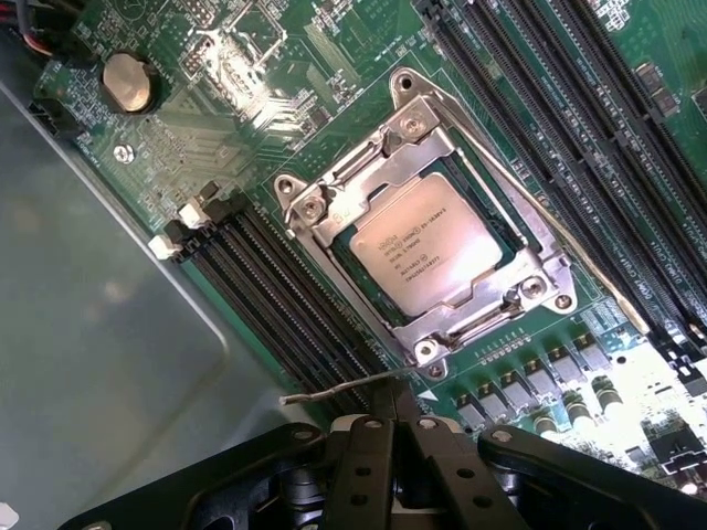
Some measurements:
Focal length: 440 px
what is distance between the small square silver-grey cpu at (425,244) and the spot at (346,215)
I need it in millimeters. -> It comes to 30 mm.
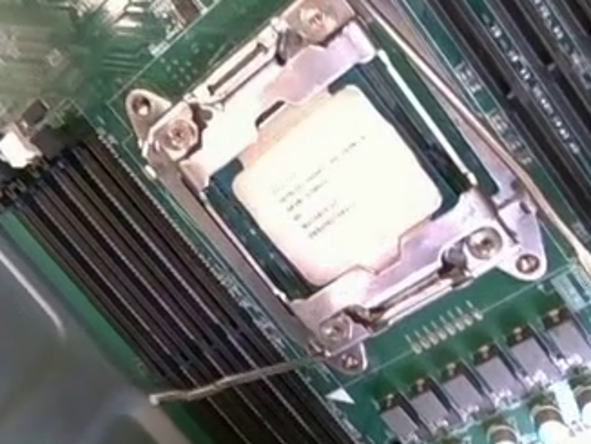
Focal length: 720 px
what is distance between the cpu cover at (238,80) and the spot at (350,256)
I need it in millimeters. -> It comes to 54 mm.
